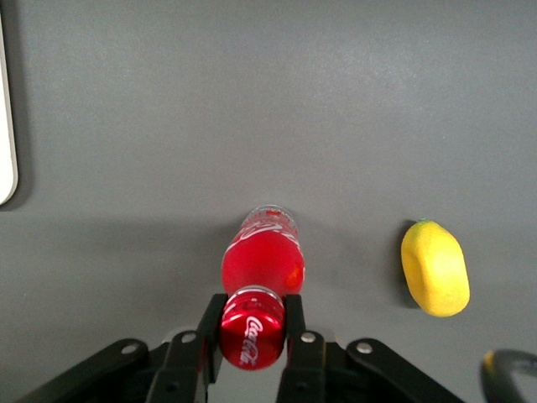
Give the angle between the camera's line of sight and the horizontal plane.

approximately 81°

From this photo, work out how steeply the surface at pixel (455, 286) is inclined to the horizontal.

approximately 3°

